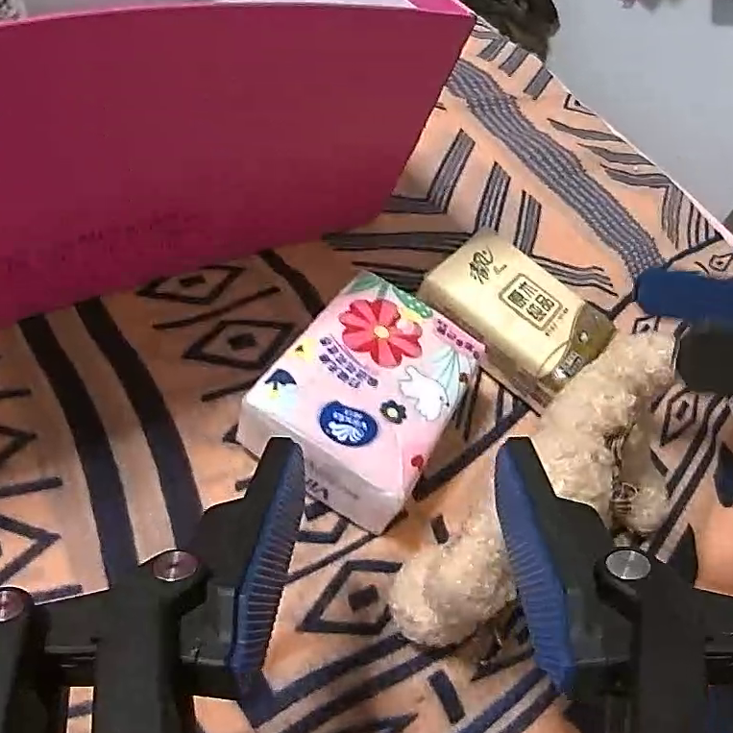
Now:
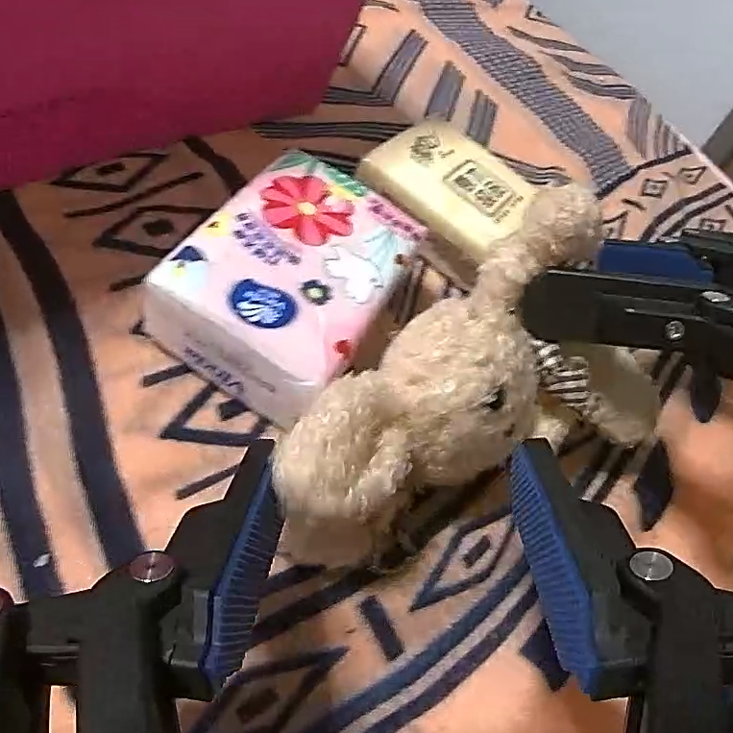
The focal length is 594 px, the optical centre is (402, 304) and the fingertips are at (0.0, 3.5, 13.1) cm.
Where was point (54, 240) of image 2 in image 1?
[145, 351]
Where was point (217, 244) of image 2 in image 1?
[305, 368]
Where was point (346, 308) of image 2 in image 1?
[419, 426]
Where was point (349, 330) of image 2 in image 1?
[422, 446]
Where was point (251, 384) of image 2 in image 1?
[336, 491]
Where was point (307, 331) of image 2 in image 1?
[388, 448]
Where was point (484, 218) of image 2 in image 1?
[536, 331]
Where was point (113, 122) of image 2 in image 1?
[190, 235]
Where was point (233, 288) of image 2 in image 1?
[322, 410]
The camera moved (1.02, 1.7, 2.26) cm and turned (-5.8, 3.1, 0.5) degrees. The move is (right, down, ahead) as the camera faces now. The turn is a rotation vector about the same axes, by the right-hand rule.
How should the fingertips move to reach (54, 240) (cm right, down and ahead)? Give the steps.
Same point in image 1: (145, 351)
Lens distortion: too large to triangulate
Depth by eye ~ 15.3 cm
Right of the camera ~ -10.3 cm
Down from the camera ~ -1.9 cm
From the fingertips = (right, down, depth) - fingertips = (-10.3, -1.9, 15.3) - (0.0, 3.5, 13.1) = (-10.3, -5.4, 2.2) cm
Between the fingers? no
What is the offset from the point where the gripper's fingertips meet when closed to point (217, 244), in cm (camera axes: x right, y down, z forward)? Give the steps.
Same point in image 1: (305, 368)
Lens distortion: small
Without the rotation = (305, 368) rotated by (5.8, -3.1, -0.5) degrees = (273, 309)
Shift in y = 309 - 244 = 65 px
Pixels from centre = 309 - 304 = 5 px
Depth = (focal length * move down - pixels from centre * move ahead) / shift = (594 * 1.7 - 5 * 2.26) / 65 = (1009.8 - 11.3) / 65 = 998.5 / 65 = 15.4 cm
Right of the camera ~ -5.0 cm
Down from the camera ~ -1.6 cm
From the fingertips = (right, down, depth) - fingertips = (-5.0, -1.6, 15.4) - (0.0, 3.5, 13.1) = (-5.0, -5.1, 2.3) cm
Between the fingers? no
